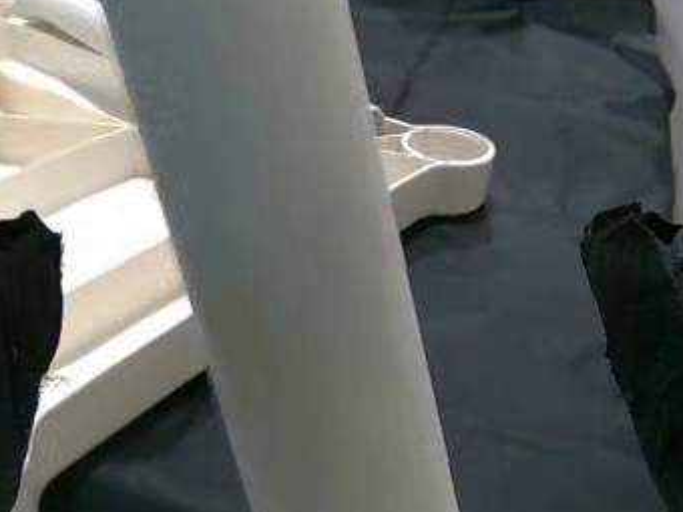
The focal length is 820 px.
**Question:** Let me know the depth of the leg located at (254, 193). (Unit: millimeters) A rough figure will do.
**Answer:** About 109 mm

**Question:** For the log: distance between pixel (551, 91) and the leg located at (254, 193)? (Unit: millimeters) A rough figure will do.
**Answer:** About 591 mm

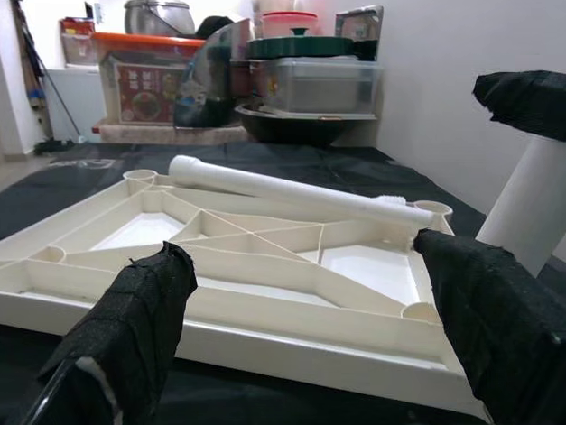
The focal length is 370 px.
**Question:** Let me know the depth of the red carton located at (143, 90). (Unit: millimeters) A rough figure will do.
**Answer:** About 1168 mm

**Question:** For the log: distance between pixel (293, 271) and the red carton located at (143, 90)? (Unit: millimeters) A rough figure will do.
**Answer:** About 1013 mm

